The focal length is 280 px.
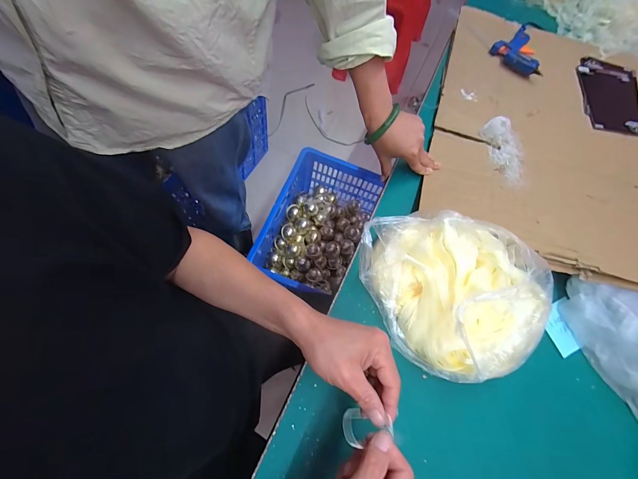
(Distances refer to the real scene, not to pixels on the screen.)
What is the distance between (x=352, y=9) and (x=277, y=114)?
60.41 inches

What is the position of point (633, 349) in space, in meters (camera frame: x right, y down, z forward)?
(0.479, 0.168, 0.428)

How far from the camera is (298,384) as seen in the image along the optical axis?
39.6 centimetres

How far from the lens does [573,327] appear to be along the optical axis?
476mm

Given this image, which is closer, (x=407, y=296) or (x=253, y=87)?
(x=407, y=296)

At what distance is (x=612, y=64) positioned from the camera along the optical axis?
2.629 ft

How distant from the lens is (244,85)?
1.500ft

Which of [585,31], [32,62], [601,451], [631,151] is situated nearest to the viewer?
[32,62]

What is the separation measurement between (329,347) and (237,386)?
26.3cm

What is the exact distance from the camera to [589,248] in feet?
1.579

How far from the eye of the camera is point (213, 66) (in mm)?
392

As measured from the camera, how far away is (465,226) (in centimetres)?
41.4

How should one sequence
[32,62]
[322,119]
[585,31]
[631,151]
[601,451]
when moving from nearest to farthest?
[32,62] < [601,451] < [631,151] < [585,31] < [322,119]

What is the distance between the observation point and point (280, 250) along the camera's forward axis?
1034 mm

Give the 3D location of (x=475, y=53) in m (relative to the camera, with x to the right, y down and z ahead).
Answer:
(0.409, -0.487, 0.736)

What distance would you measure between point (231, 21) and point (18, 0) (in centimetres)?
22.9

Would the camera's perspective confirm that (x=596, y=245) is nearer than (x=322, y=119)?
Yes

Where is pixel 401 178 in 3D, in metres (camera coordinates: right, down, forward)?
(0.162, -0.119, 0.551)

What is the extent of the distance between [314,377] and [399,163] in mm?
411

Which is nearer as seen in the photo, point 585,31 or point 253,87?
point 253,87

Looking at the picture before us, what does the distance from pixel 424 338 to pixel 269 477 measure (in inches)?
10.69

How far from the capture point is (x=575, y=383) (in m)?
0.454

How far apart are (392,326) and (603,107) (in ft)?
2.644
